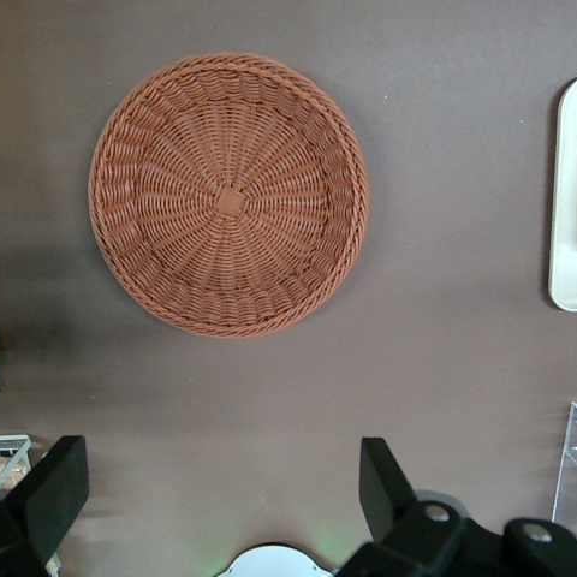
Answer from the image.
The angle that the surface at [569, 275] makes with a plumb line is 89 deg.
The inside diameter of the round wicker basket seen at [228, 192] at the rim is 275 mm.
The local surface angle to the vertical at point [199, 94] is 32 deg.
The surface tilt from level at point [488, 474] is 0 deg.
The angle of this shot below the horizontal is 73 deg.
